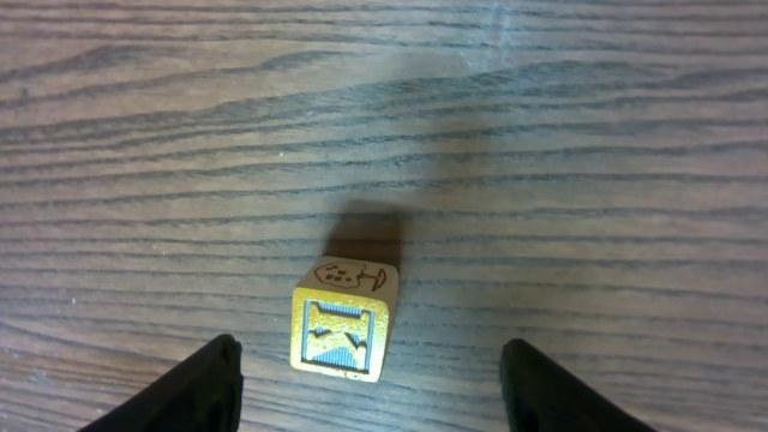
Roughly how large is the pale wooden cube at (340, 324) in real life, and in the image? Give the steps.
Real size ≈ 3.9 cm
Edges: (332, 374), (351, 259)
Apparent size = √((351 - 332)² + (374 - 259)²) = 117 px
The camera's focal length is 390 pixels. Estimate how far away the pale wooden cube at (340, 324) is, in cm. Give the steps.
Distance = focal length · real size / apparent size = 390 · 3.9 / 117 = 13.0 cm
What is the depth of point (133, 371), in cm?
17.5
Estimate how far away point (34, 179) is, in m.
0.160
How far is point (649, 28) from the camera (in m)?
0.118
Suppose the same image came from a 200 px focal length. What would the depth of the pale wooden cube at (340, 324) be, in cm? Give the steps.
Distance = focal length · real size / apparent size = 200 · 3.9 / 117 = 6.7 cm
